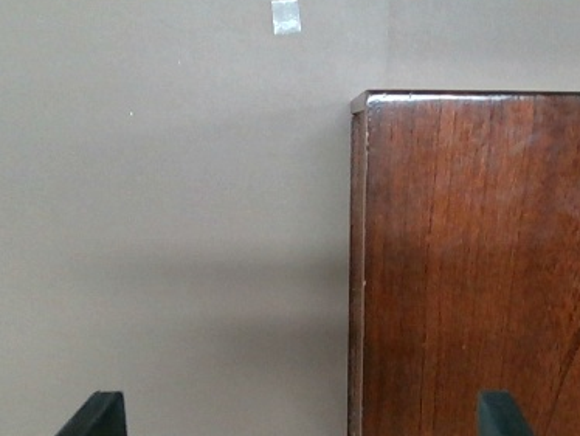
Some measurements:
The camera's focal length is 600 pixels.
Which one is closer up, the cabinet at column 574, row 325 or the spot at pixel column 61, row 278? the cabinet at column 574, row 325
How far back from the lens is the spot at pixel column 14, row 75? Report lengths in m. Roughly is fine. 0.56m
Looking at this photo, what's the depth of the spot at pixel column 458, row 67? Report lengths in m. Roughly is fine. 0.54m
